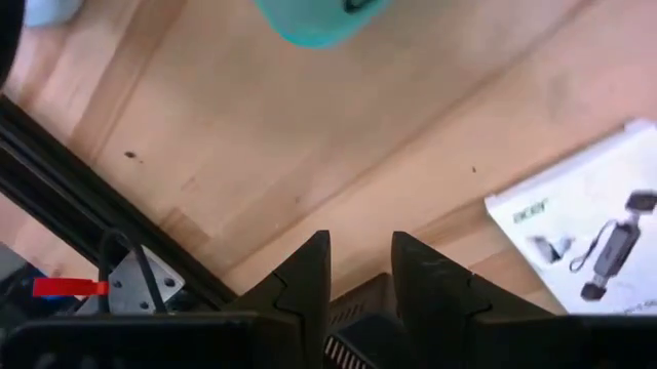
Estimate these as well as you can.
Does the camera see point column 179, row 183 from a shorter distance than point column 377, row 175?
nope
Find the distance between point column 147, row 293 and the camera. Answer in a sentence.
From the viewpoint of this photo, point column 147, row 293 is 29.2 cm away.
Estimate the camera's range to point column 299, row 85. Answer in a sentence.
Along the camera's viewing axis, point column 299, row 85 is 21.3 cm out.
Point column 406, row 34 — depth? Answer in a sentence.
From where the picture was taken, point column 406, row 34 is about 18.8 cm away.
